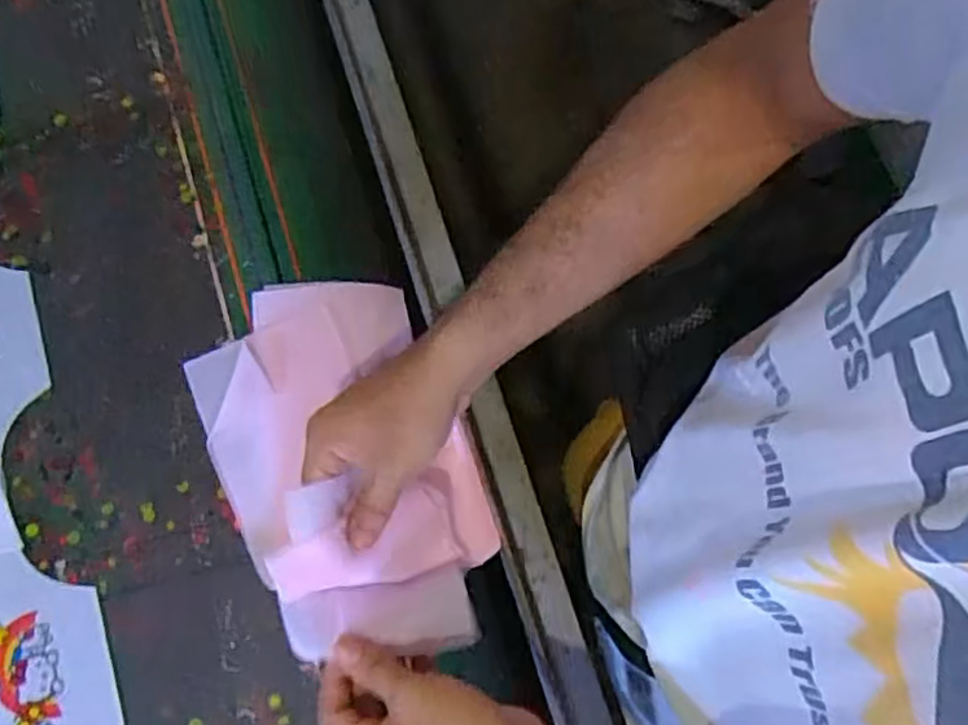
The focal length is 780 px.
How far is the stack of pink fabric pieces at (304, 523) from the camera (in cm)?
52.5
